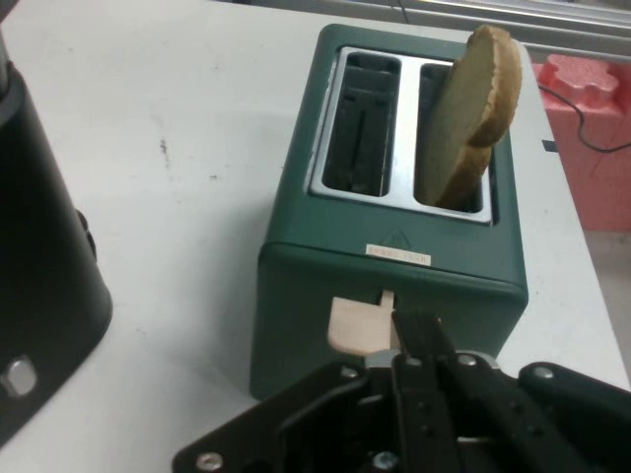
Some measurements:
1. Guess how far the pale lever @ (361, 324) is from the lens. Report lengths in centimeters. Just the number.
26.2
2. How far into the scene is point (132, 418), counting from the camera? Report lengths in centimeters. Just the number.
37.2
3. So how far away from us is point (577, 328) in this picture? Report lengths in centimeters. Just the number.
45.5
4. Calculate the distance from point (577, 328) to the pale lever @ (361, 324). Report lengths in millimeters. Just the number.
264
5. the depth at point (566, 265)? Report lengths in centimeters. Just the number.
49.8
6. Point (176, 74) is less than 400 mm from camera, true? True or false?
False.
